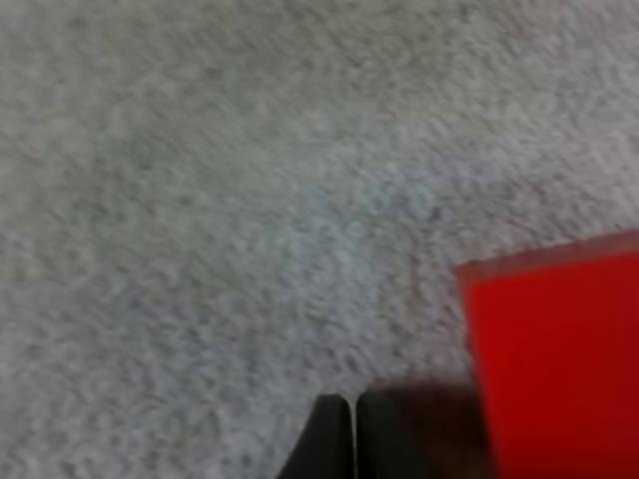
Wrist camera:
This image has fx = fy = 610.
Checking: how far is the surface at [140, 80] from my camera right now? 121 millimetres
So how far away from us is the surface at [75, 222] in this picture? 125 millimetres
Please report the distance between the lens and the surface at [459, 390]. 118 millimetres
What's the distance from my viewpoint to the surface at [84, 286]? 125 millimetres
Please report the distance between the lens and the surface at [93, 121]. 123 millimetres
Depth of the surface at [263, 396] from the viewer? 123 millimetres
